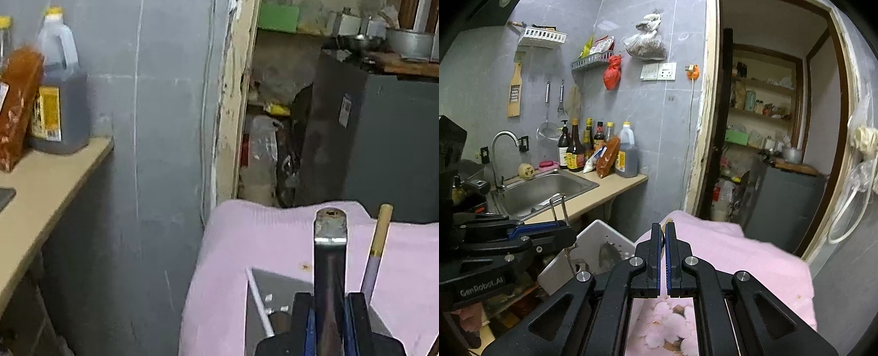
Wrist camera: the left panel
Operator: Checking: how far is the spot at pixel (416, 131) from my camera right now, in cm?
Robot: Around 109.0 cm.
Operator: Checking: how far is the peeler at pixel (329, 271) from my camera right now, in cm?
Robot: Around 10.2 cm.
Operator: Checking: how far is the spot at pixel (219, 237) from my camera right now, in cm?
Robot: Around 48.6 cm.
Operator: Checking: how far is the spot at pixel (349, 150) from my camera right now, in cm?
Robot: Around 113.3 cm.
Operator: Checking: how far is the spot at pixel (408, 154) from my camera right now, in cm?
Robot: Around 112.4 cm.
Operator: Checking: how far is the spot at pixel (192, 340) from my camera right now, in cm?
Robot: Around 35.1 cm.
